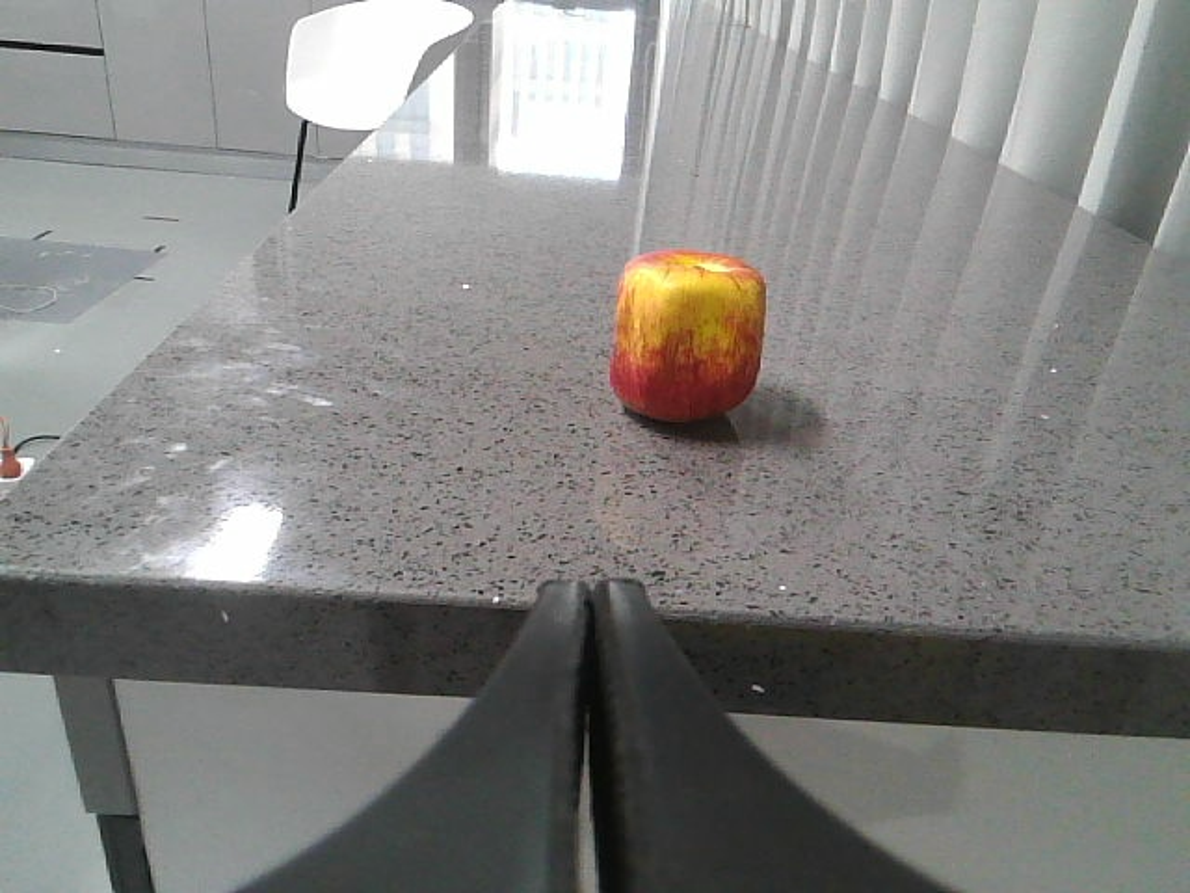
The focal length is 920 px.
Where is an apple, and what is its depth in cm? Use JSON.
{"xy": [688, 335], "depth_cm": 36.2}
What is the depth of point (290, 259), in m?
0.536
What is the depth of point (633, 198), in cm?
74.5
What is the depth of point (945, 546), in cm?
32.8
